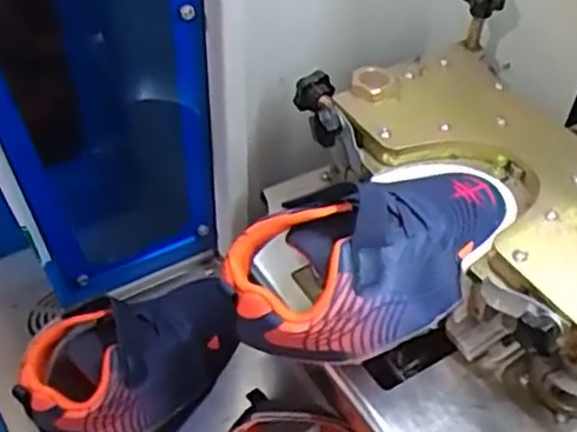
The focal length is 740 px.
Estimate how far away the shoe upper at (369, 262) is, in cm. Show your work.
Edges: (235, 313), (516, 214)
True size ≈ 19.6 cm
Apparent size = √((516 - 235)² + (313 - 214)²) = 298 px
Depth = focal length × true size / apparent size = 740 × 19.6 / 298 = 48.7 cm
